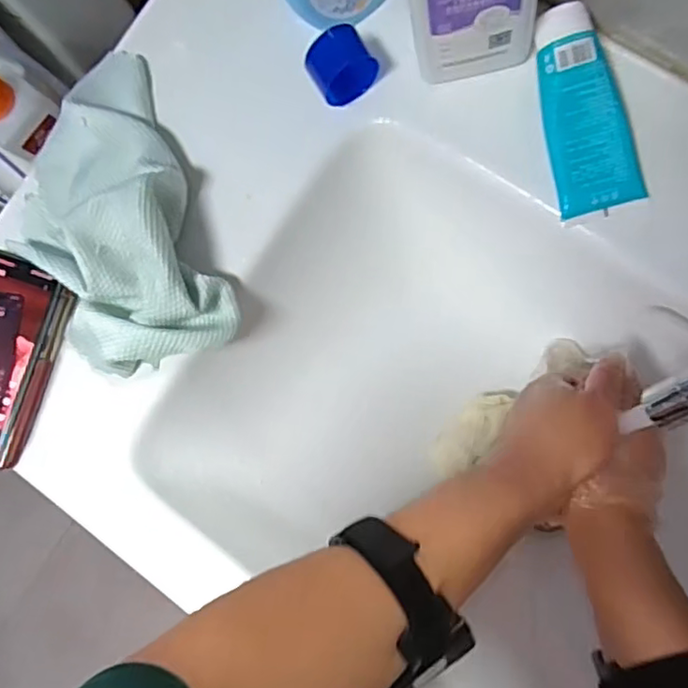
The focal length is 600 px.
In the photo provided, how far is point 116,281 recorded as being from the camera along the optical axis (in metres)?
0.446

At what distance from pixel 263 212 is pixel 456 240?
167 millimetres

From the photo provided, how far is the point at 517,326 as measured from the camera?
0.539m

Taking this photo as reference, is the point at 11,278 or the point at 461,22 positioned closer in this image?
the point at 461,22

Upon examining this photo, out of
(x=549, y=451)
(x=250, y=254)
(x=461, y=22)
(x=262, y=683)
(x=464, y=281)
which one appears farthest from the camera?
(x=464, y=281)

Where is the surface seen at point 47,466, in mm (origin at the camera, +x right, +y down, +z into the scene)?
(-234, 98, 482)

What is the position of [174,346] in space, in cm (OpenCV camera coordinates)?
(-12.6, 0.3, 45.7)

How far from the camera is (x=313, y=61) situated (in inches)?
17.61

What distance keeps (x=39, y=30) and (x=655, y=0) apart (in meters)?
0.775

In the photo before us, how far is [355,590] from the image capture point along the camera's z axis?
28.5 cm

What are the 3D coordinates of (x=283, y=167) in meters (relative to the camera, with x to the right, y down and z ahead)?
(-0.047, -0.139, 0.491)

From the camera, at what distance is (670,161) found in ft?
1.442

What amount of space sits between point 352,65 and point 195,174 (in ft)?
0.478

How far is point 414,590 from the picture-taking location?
0.301 m

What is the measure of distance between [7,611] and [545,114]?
4.913 feet

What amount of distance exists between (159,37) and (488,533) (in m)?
0.454

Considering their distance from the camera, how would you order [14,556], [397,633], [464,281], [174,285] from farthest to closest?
[14,556], [464,281], [174,285], [397,633]

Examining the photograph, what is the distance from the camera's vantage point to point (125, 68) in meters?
0.500

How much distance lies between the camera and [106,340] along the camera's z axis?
44.6 cm

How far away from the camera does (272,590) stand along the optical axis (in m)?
0.284

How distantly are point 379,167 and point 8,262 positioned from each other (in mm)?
297

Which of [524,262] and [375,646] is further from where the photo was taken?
[524,262]

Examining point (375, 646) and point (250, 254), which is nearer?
point (375, 646)
